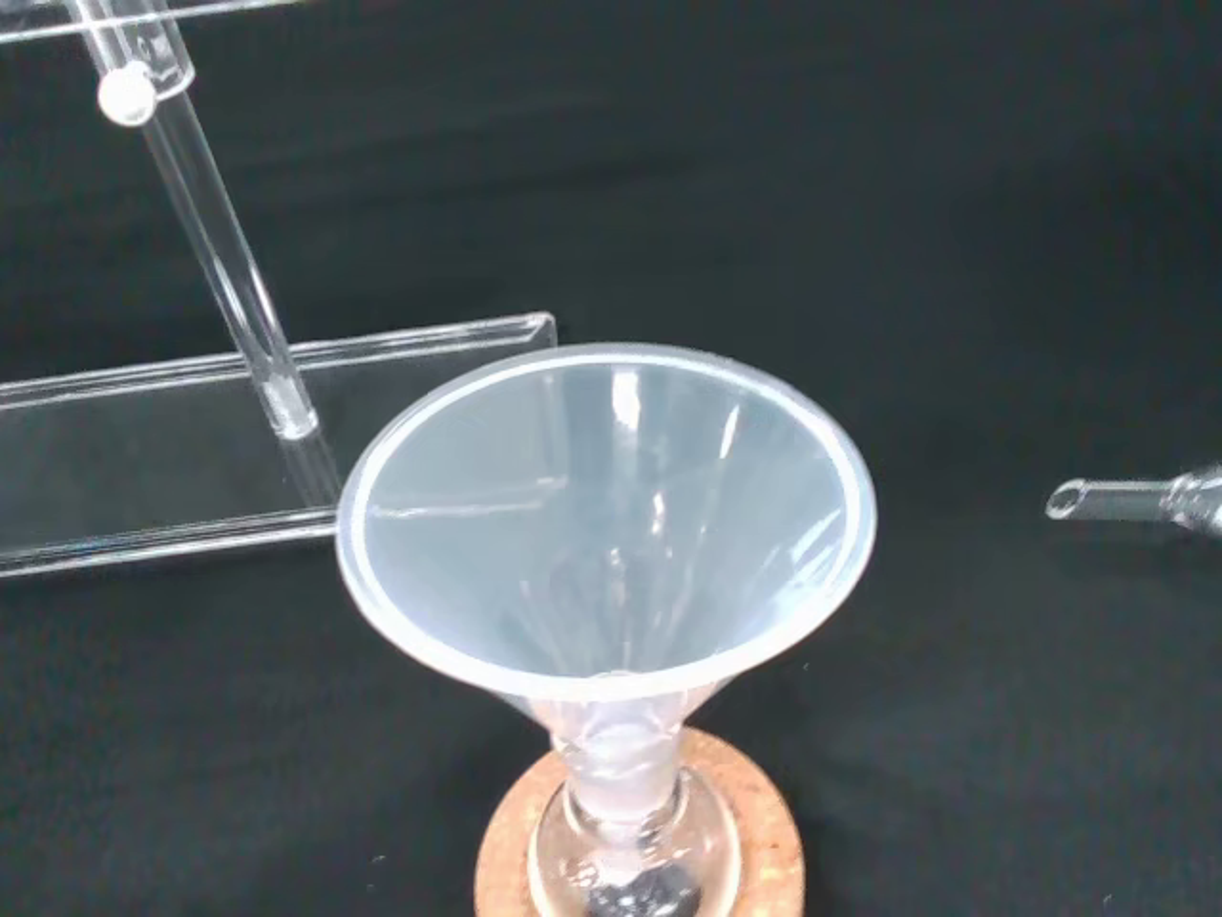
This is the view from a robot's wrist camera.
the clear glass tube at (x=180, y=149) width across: 0.015 metres.
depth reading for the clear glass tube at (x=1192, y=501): 0.361 metres.
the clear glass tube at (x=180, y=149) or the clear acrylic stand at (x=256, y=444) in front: The clear glass tube.
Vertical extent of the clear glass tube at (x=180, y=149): 0.137 metres.
